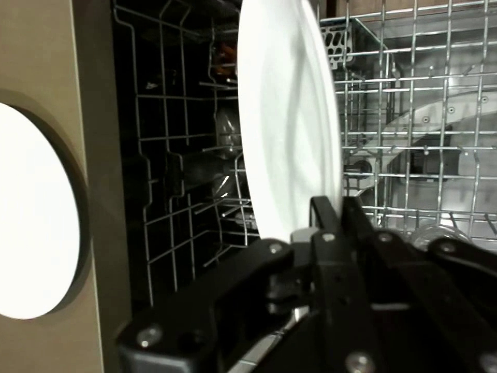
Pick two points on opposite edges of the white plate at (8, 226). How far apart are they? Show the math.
Real size ~ 19.3 cm
Edges: (7, 106), (7, 316)
Apparent size = 316 - 106 = 210 px
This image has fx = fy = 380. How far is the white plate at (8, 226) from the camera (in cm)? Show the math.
Distance = focal length * real size / apparent size = 380 * 19.3 / 210 = 34.9 cm
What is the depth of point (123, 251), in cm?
36.3
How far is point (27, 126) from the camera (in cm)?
31.3
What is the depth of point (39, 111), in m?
0.328
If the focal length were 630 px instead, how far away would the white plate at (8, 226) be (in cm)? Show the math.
Distance = focal length * real size / apparent size = 630 * 19.3 / 210 = 57.9 cm
